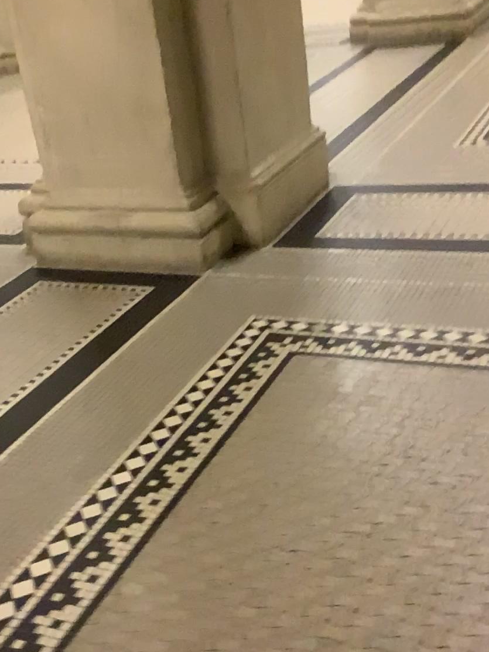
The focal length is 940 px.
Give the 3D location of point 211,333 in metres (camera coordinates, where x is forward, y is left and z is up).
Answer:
(2.73, 0.10, -0.02)

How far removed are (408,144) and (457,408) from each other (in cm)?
234

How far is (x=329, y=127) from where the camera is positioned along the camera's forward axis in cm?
480

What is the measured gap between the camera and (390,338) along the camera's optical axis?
2.51 metres

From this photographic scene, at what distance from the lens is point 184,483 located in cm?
203

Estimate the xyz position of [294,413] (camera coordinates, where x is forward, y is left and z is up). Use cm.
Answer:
(224, -12, -21)

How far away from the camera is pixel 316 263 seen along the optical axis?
3.13m

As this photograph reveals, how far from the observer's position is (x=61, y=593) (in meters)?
1.75

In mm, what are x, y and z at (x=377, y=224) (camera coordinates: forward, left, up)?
(3397, -479, 367)

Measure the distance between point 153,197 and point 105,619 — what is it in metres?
1.82

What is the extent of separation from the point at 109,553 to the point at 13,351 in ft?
3.62

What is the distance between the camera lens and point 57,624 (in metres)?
1.67

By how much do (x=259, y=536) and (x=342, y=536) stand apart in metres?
0.16

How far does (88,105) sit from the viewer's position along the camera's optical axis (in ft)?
10.4

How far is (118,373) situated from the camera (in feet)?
8.41

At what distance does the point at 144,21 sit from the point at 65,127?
1.64 feet

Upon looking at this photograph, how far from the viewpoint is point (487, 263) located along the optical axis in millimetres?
2908
